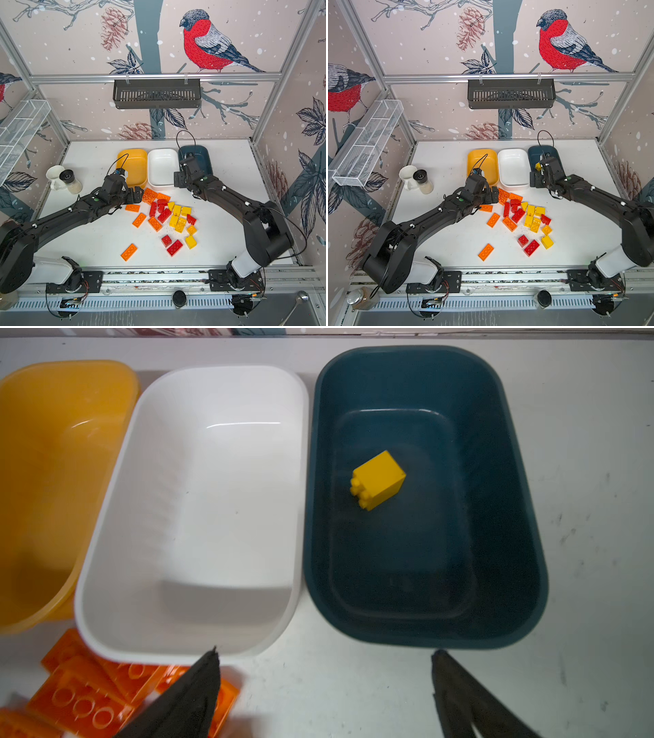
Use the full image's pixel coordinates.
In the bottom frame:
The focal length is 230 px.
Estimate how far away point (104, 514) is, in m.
0.181
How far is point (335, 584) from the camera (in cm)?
21.6
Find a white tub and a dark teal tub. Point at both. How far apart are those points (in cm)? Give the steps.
White tub: at (117, 541), depth ≈ 18.8 cm
Dark teal tub: at (513, 541), depth ≈ 17.8 cm
Difference across the image ≈ 31.6 cm
Depth difference = 18.8 − 17.8 = 1.0 cm
Total distance = √(difference across the image² + depth difference²) = √(31.6² + 1.0²) = 31.6 cm
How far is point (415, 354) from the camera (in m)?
0.219
